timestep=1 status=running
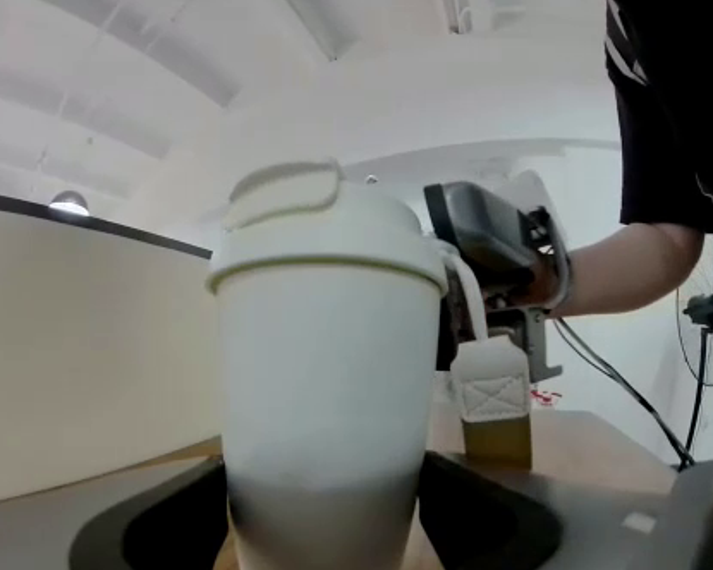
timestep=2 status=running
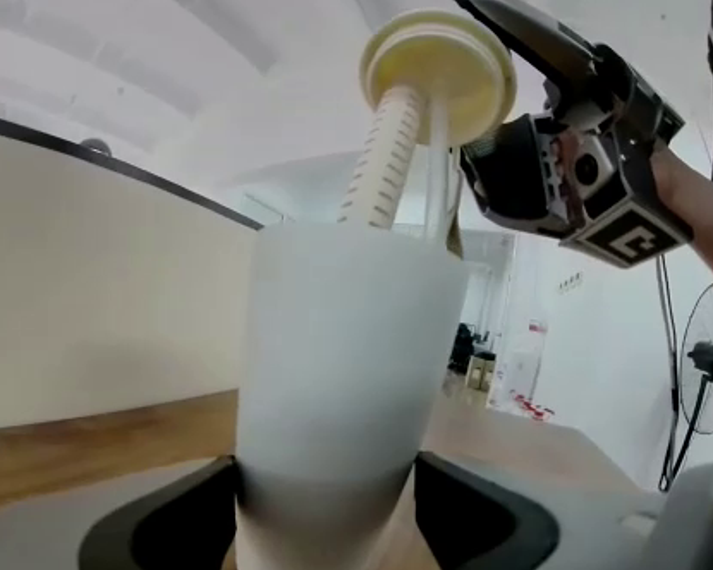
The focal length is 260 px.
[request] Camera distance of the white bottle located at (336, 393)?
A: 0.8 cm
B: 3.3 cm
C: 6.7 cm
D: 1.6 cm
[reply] C
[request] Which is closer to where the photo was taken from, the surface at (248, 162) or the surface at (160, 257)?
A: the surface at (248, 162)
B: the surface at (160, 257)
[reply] B
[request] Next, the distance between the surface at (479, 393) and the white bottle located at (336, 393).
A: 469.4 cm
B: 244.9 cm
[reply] A
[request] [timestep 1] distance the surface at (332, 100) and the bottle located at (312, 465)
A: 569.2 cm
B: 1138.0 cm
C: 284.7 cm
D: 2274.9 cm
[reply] C
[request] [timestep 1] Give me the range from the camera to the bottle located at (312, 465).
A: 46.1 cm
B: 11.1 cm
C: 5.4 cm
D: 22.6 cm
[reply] C
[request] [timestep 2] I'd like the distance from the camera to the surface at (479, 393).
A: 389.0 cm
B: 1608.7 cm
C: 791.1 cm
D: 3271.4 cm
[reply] A
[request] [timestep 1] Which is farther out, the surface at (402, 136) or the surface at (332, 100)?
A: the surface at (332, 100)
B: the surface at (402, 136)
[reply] A
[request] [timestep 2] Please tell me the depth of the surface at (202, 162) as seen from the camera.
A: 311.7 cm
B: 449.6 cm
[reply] A
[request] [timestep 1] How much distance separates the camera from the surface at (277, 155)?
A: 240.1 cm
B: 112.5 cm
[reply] A
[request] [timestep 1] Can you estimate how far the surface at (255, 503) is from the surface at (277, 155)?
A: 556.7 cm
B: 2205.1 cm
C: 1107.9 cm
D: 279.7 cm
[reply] D
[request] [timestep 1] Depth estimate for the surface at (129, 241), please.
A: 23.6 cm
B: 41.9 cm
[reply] A
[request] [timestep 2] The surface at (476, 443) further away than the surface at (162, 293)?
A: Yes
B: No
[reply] A
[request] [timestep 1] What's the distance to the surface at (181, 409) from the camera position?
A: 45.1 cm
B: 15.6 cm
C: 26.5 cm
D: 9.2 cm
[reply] C
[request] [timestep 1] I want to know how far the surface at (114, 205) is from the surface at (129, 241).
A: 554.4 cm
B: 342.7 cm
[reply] A
